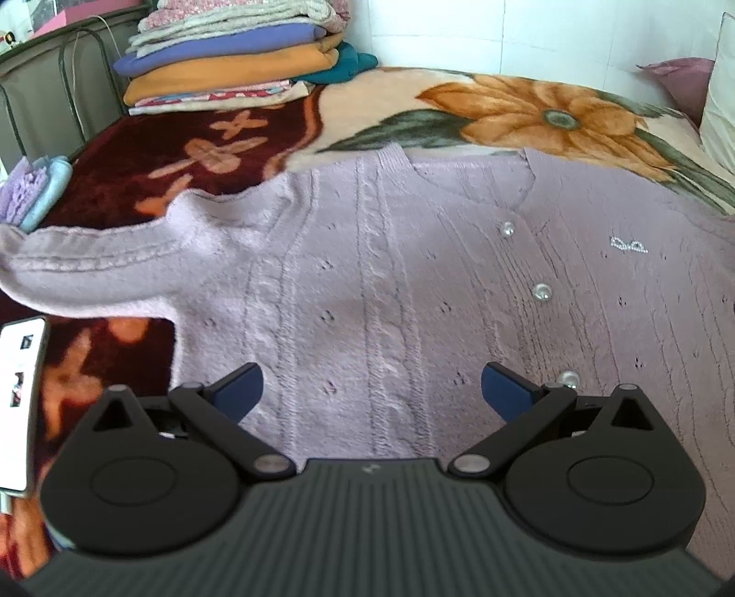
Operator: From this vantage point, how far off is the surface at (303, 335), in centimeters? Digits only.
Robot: 20.0
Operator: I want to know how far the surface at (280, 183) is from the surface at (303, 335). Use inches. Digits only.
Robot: 7.3
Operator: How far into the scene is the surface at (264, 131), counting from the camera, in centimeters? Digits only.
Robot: 48.5
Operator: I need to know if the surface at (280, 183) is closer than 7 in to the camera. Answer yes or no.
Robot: No
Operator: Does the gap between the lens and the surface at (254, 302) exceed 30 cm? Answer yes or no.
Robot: No
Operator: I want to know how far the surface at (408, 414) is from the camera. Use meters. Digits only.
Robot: 0.164
